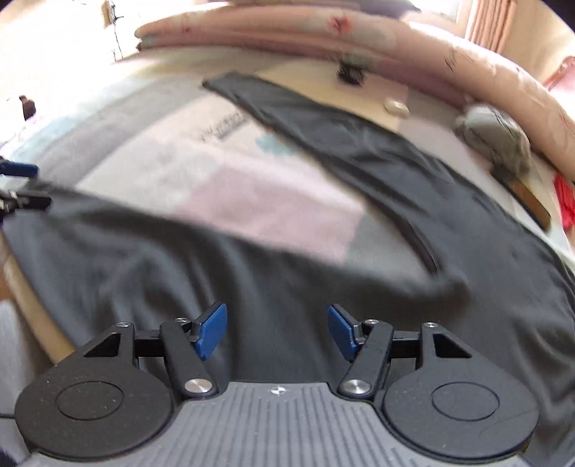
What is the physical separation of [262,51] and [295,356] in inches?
36.24

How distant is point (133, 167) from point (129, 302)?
0.645ft

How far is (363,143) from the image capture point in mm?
344

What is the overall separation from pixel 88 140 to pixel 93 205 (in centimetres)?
21.0

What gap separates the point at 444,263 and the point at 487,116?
1.351ft

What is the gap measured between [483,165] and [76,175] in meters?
0.668

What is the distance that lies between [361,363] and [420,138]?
1.466 ft

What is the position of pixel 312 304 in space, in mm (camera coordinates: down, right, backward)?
(42, 24, -192)

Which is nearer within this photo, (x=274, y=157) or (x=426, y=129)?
(x=274, y=157)

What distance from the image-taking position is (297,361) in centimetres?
16.8

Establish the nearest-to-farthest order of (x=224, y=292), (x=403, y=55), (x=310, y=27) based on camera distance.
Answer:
(x=224, y=292) < (x=403, y=55) < (x=310, y=27)

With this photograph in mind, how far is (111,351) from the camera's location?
0.068 metres

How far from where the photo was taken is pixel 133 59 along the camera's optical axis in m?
0.764

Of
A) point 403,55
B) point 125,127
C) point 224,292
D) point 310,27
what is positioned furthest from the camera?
point 310,27

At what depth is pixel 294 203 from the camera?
10.53 inches

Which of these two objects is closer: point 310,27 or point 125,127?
point 125,127

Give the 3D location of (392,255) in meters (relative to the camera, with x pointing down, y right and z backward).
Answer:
(0.007, 0.104, -0.231)

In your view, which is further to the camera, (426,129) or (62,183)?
(426,129)

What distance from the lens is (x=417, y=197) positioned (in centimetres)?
28.3

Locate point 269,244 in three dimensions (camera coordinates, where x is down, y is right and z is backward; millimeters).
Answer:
(-2, -9, -232)

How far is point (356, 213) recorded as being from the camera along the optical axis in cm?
26.3

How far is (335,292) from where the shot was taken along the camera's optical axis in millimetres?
201

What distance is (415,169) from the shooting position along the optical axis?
12.70 inches
